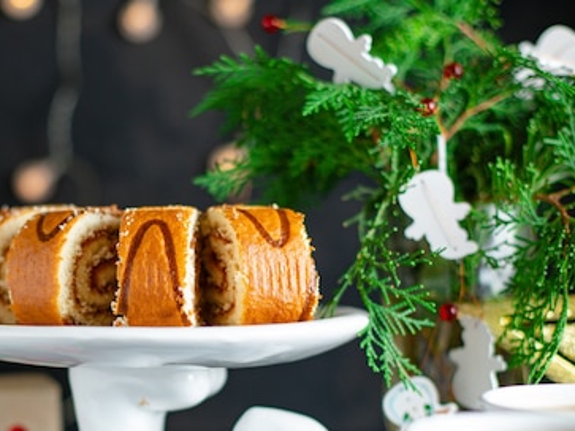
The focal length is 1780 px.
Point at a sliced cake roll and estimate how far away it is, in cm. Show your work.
Location: (157, 266)
Endpoints: (154, 325), (162, 206)
Size in pixels = sqrt((162 - 154)^2 + (325 - 206)^2) = 119 px
Physical size: about 6.8 cm
Distance = focal length * physical size / size in pixels = 1780 * 6.8 / 119 = 101.7 cm
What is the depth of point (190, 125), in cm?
147.5
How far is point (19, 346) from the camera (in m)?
1.017
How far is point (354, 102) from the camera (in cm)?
106.4
